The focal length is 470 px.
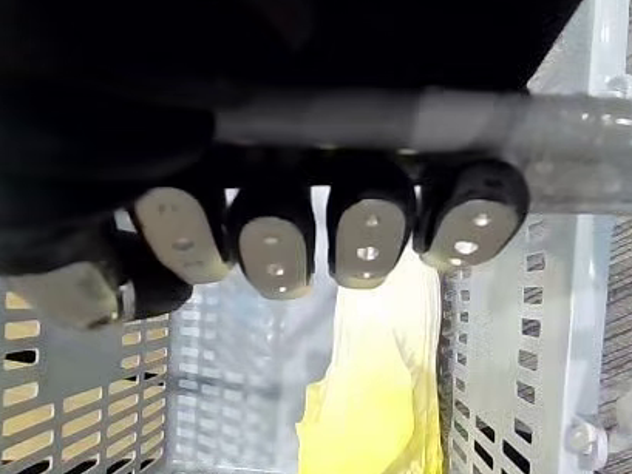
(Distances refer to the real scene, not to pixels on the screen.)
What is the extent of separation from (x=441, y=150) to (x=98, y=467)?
296 mm

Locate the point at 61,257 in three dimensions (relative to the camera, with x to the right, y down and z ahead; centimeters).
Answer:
(-4.1, 0.3, 7.2)

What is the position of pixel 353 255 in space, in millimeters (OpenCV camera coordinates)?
(7, 4, 90)

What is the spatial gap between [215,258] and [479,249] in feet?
0.16

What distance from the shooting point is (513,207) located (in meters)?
0.08

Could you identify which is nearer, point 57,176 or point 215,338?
point 57,176

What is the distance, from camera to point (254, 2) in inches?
2.28

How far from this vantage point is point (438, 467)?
0.30m

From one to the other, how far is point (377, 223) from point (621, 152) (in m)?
0.04

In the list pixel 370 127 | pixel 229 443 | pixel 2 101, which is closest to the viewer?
pixel 2 101

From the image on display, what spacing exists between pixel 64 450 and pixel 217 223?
0.748 feet

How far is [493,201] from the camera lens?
7.9 centimetres

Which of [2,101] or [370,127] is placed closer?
[2,101]

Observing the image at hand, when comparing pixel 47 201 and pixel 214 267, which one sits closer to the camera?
pixel 47 201

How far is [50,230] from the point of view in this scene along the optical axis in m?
0.06

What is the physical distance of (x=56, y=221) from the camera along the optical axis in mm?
62

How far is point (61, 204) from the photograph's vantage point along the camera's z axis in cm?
6.0

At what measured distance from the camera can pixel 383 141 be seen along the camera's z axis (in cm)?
7.9

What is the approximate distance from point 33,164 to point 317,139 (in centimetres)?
4.1

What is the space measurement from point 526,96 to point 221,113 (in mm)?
47

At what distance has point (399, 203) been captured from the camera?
79 millimetres

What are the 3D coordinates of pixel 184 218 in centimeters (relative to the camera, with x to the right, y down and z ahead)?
(-2.3, -0.3, 8.1)

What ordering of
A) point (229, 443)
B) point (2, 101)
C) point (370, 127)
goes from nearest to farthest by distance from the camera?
point (2, 101) → point (370, 127) → point (229, 443)
